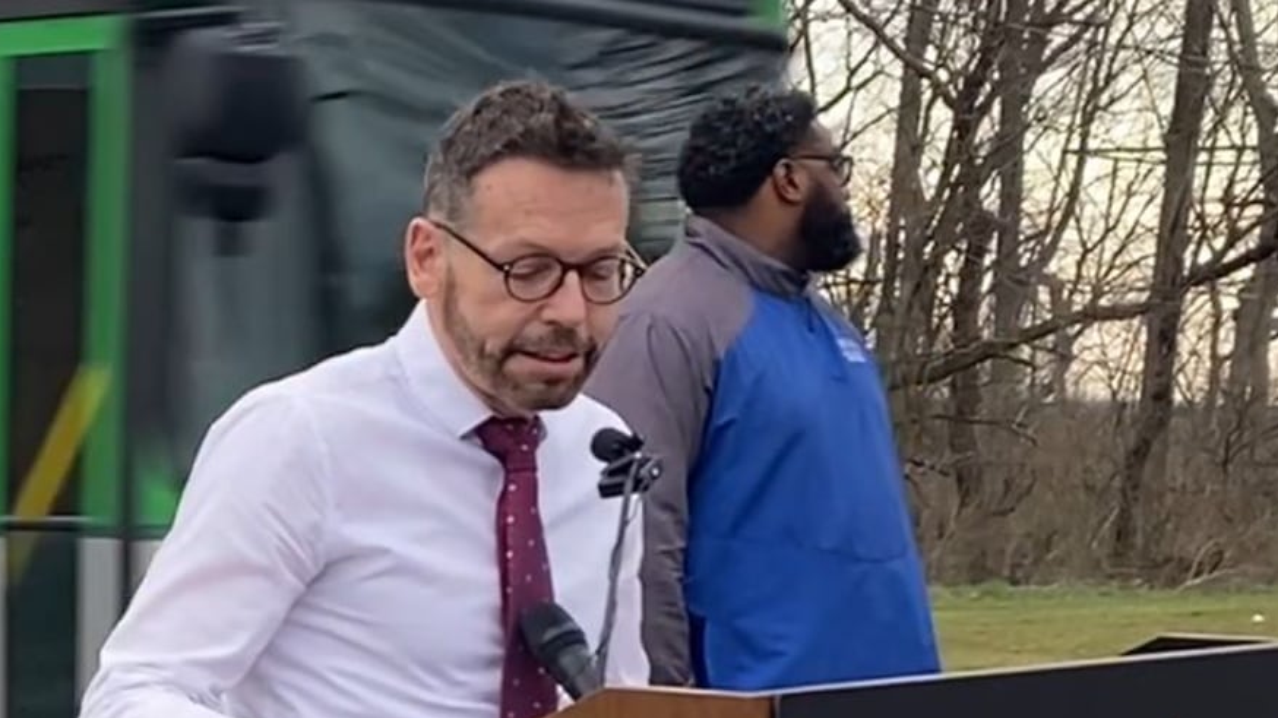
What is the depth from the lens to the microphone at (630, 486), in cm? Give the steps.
Edges: (600, 429), (606, 678)
Real size across the line of sight ~ 24.5 cm
Size in the image = sqrt((606 - 600)**2 + (678 - 429)**2) = 249 px
Focal length ~ 3730 px
Depth = focal length * real size / size in the image = 3730 * 24.5 / 249 = 367.0 cm
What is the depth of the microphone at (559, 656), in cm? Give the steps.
Edges: (529, 605), (592, 692)
Real size across the line of sight ~ 10.2 cm
Size in the image = sqrt((592 - 529)**2 + (692 - 605)**2) = 107 px
Depth = focal length * real size / size in the image = 3730 * 10.2 / 107 = 355.6 cm
